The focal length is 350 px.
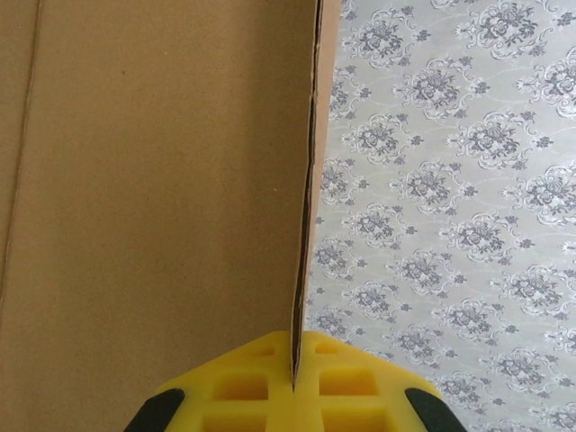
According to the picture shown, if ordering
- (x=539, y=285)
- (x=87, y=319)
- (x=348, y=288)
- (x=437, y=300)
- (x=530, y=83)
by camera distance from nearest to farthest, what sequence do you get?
(x=87, y=319), (x=530, y=83), (x=539, y=285), (x=437, y=300), (x=348, y=288)

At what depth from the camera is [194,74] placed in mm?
138

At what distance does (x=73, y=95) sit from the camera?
0.148 m

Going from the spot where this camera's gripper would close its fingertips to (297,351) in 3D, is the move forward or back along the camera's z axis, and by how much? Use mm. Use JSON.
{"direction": "back", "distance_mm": 18}

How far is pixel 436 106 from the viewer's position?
1.335ft

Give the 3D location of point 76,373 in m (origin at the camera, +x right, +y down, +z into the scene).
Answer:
(-0.097, 0.072, 0.160)

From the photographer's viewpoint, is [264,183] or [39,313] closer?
[264,183]

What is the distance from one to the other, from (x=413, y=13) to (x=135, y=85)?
0.363 metres

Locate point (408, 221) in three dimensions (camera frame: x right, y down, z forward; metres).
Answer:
(0.156, 0.007, 0.460)

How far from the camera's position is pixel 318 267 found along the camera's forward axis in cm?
54.2

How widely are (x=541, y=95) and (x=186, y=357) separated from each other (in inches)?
16.37

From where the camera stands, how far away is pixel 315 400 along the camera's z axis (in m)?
0.060

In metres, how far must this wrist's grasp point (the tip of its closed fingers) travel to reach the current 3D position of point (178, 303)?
0.068

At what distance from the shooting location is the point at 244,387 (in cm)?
7.3

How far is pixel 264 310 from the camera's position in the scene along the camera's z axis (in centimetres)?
13.3

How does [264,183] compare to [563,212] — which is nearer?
[264,183]

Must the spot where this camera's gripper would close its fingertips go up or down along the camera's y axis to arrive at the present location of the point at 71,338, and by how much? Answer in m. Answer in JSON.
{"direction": "down", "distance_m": 0.021}

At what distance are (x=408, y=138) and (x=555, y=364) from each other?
0.334 metres

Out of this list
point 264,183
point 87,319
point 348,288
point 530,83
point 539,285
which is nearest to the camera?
point 264,183

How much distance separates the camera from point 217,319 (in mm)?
139

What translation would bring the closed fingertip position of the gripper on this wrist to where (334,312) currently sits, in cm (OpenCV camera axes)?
(7.0, 11.6, 46.0)

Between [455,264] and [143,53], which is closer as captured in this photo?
[143,53]

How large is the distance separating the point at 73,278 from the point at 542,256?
46.1 cm

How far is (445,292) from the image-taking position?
465 millimetres

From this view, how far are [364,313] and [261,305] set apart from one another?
16.97 inches

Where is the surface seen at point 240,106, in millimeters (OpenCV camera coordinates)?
(-19, -43, 136)

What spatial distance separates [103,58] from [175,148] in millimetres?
50
